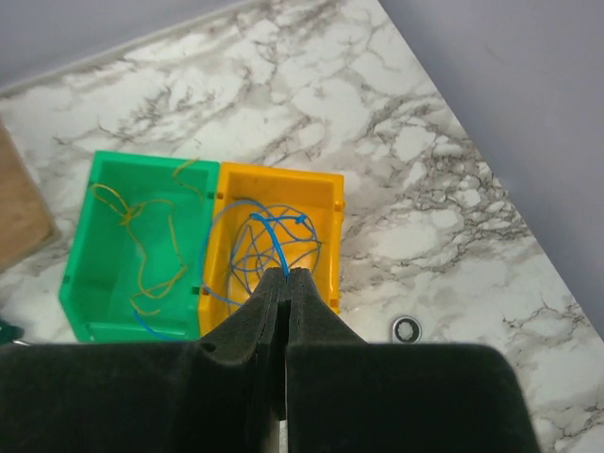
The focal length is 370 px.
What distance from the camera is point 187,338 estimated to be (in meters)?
0.345

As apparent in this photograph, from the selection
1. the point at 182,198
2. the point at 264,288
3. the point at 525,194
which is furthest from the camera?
the point at 525,194

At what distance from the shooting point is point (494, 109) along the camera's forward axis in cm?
43.9

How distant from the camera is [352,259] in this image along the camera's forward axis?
418mm

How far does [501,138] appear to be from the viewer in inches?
17.61

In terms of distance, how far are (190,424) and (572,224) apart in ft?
1.586

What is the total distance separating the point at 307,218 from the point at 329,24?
0.930 feet

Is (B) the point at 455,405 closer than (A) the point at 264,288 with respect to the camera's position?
Yes

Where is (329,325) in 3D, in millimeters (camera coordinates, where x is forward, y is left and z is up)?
(87, -6, -23)

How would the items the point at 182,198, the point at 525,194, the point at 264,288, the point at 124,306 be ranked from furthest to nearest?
the point at 525,194
the point at 182,198
the point at 124,306
the point at 264,288

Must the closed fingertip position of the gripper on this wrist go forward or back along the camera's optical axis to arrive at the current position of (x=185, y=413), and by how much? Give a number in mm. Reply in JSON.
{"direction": "back", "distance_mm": 116}

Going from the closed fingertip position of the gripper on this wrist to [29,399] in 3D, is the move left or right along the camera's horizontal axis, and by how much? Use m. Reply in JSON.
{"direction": "left", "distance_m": 0.017}

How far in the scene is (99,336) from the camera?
0.351m

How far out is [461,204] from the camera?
0.442m

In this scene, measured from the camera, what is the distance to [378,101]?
47.2 cm

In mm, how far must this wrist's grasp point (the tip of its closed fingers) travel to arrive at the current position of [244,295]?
252

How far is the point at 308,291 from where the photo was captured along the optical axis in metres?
0.113

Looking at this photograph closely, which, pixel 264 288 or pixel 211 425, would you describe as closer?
pixel 211 425

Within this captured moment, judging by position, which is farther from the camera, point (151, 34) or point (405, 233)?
point (151, 34)

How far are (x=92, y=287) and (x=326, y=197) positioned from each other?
0.241 metres

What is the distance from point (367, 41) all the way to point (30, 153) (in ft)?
1.458

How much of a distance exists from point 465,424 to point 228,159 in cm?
43.7

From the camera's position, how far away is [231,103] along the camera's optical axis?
1.514ft

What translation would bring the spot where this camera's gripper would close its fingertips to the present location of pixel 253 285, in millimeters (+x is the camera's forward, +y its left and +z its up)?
(243, 48, -41)

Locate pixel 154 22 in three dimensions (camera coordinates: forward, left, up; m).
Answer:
(0.476, 0.195, 0.268)

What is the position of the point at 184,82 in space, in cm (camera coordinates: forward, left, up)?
(46.6, 15.2, 18.5)

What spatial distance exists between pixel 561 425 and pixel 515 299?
133mm
